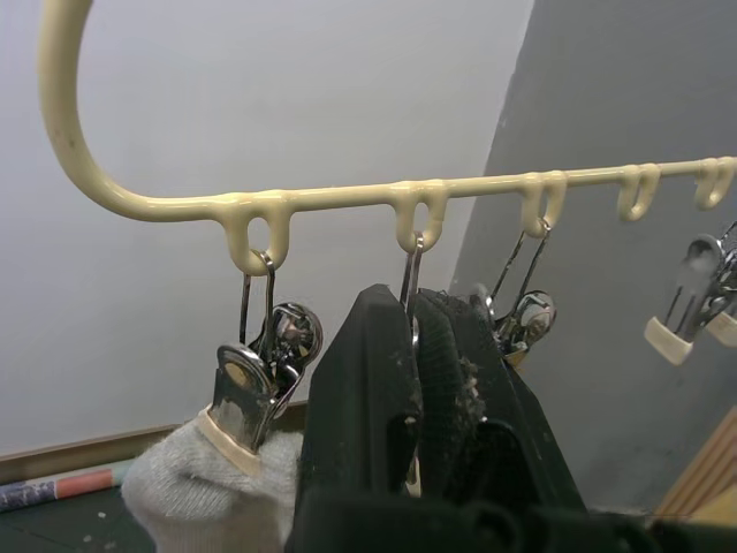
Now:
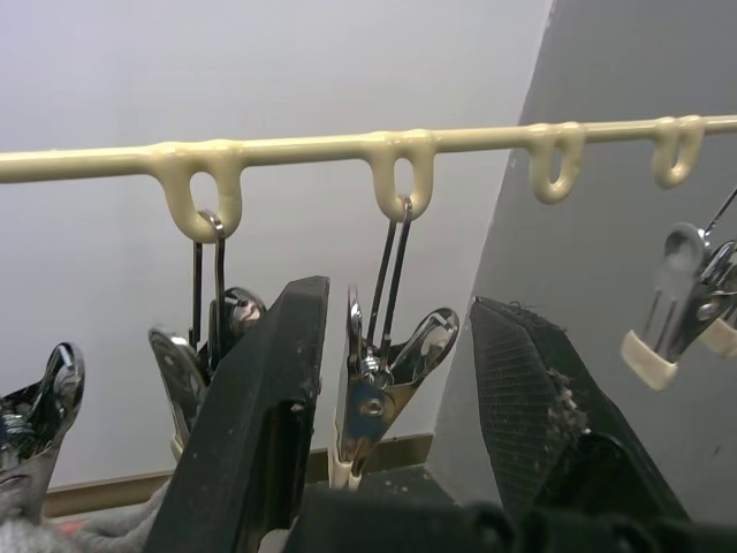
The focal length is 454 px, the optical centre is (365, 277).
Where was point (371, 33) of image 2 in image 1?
out of view
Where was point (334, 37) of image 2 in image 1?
out of view
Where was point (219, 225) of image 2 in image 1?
moved
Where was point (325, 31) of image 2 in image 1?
out of view
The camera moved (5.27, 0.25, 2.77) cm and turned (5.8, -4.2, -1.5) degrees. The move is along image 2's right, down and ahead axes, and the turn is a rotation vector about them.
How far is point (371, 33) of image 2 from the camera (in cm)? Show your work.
In image 1: out of view, so can't triangulate
Estimated depth: about 55.2 cm
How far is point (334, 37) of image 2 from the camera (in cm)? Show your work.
In image 1: out of view, so can't triangulate
Estimated depth: about 54.1 cm
